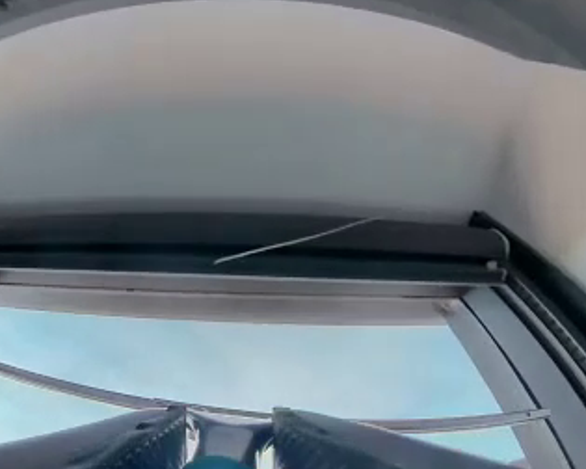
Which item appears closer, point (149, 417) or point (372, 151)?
point (149, 417)

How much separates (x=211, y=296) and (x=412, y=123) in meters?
0.376

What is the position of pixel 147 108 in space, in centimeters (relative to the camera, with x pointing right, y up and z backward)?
(-18.8, 17.7, -33.7)

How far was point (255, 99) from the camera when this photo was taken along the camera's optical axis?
359mm

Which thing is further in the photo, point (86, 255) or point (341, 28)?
point (341, 28)

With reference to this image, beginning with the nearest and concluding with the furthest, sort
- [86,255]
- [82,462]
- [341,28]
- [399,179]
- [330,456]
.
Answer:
[82,462]
[330,456]
[86,255]
[341,28]
[399,179]

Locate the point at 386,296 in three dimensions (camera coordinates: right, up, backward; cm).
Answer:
(13.5, -8.6, -40.0)

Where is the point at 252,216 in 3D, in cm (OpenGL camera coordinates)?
(-4.8, 2.1, -33.2)

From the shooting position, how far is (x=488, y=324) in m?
0.362

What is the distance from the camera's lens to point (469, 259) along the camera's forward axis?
1.163 feet

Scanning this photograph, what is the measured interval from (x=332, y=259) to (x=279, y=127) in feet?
0.640

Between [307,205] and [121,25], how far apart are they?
35.9cm

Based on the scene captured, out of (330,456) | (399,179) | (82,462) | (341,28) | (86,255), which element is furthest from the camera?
(399,179)

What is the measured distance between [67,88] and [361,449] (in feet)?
1.593

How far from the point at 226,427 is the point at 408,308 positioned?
15.32 inches

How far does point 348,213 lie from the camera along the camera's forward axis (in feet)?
1.461

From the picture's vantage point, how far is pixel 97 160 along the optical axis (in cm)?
35.2

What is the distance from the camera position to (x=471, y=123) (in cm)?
40.9

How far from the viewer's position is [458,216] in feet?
1.552

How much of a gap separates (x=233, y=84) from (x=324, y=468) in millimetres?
392

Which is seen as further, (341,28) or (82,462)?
(341,28)

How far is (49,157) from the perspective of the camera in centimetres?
33.2

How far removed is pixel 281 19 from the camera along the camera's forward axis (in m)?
0.318
